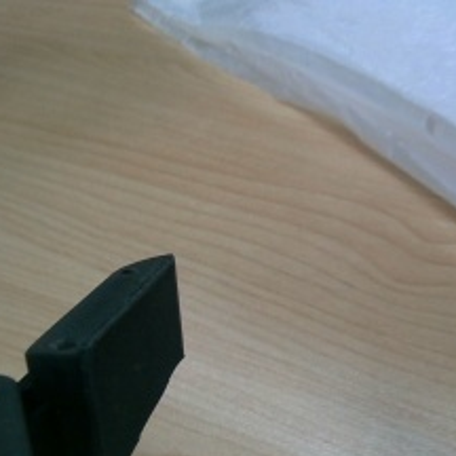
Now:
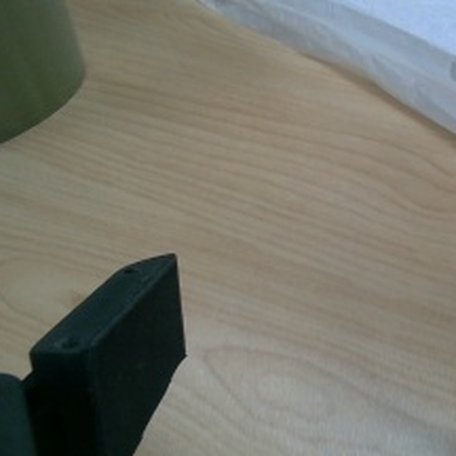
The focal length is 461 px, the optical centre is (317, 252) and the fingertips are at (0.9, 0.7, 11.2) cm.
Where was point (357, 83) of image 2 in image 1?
[334, 133]
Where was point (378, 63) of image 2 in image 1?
[355, 114]
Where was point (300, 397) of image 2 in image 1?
out of view
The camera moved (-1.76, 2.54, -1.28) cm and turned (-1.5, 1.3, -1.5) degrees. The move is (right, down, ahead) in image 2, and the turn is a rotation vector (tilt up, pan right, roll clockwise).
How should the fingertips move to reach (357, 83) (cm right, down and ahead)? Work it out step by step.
In image 1: (334, 133)
Lens distortion: small
Without the rotation = (334, 133) rotated by (1.5, -1.3, 1.5) degrees = (327, 120)
Disparity in y = 120 - 83 = 37 px
Pixels from centre = 120 - 252 = -132 px
Depth = (focal length * move down - pixels from centre * move ahead) / disparity = (461 * 2.54 - (-132) * (-1.28)) / 37 = (1170.94 - 168.96) / 37 = 1001.98 / 37 = 27.1 cm
Right of the camera = (x - centre x) * depth / focal length = (357 - 317) * 27.1 / 461 = 2.4 cm
Down from the camera = (y - centre y) * depth / focal length = (83 - 252) * 27.1 / 461 = -9.9 cm
Offset = (right, down, depth) - fingertips = (2.4, -9.9, 27.1) - (0.9, 0.7, 11.2) = (1.5, -10.6, 15.9) cm
Between the fingers? no
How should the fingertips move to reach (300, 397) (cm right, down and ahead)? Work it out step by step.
In image 1: out of view, so can't triangulate
Depth: about 13.6 cm
Right of the camera = (x - centre x) * depth / focal length = (300 - 317) * 13.6 / 461 = -0.5 cm
Down from the camera = (y - centre y) * depth / focal length = (397 - 252) * 13.6 / 461 = 4.3 cm
Offset = (right, down, depth) - fingertips = (-0.5, 4.3, 13.6) - (0.9, 0.7, 11.2) = (-1.4, 3.6, 2.4) cm
Between the fingers? no
